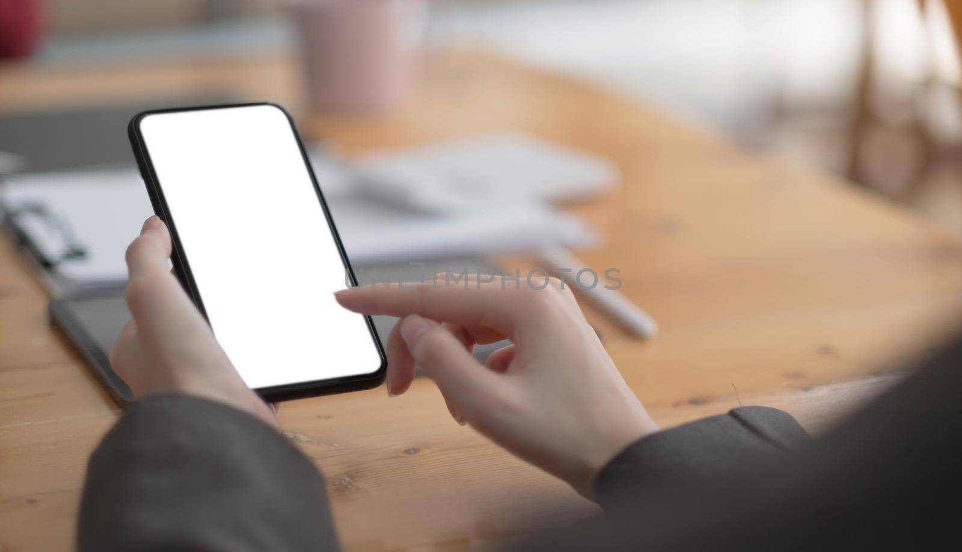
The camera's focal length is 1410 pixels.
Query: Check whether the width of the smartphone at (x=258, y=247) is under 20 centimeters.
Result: yes
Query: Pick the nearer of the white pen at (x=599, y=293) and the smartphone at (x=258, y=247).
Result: Going with the smartphone.
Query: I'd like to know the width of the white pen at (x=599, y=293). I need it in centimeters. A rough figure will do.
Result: 1 centimeter
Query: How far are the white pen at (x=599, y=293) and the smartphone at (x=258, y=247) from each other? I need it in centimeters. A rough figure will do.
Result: About 25 centimeters apart.
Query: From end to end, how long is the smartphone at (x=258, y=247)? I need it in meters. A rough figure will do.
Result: It's 0.16 meters long.
